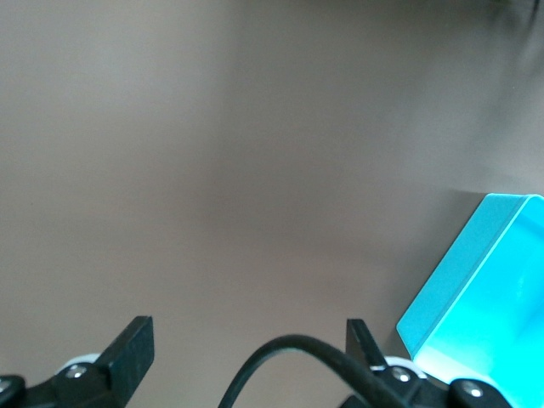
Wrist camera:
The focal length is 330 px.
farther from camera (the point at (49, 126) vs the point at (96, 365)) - the point at (49, 126)
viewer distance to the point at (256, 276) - 0.570 m
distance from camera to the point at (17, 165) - 0.532 m
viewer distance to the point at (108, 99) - 0.518 m
